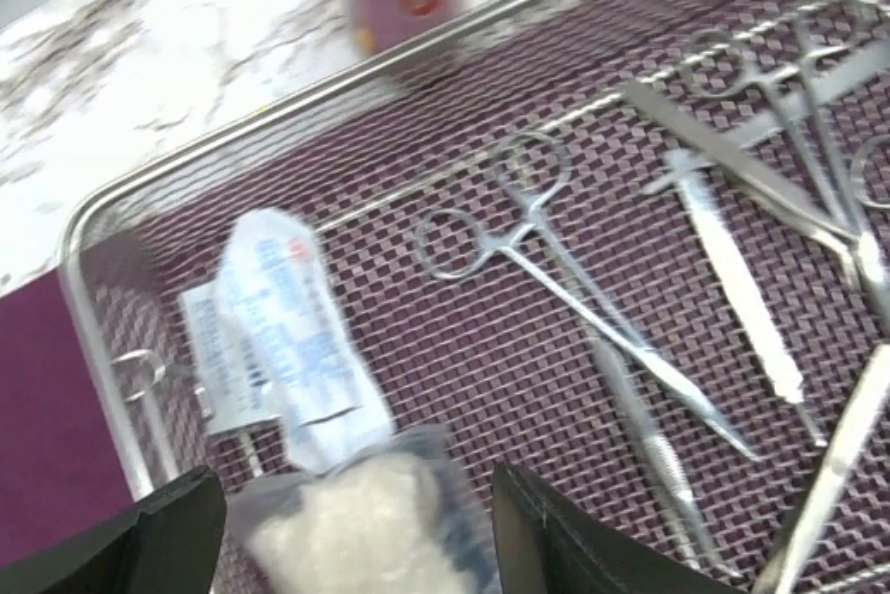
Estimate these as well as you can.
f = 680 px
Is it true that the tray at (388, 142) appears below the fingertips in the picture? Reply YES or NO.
NO.

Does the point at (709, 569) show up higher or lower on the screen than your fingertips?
Lower.

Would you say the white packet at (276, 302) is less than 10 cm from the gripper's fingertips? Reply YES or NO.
NO.

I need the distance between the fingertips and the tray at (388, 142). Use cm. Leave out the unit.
18.9

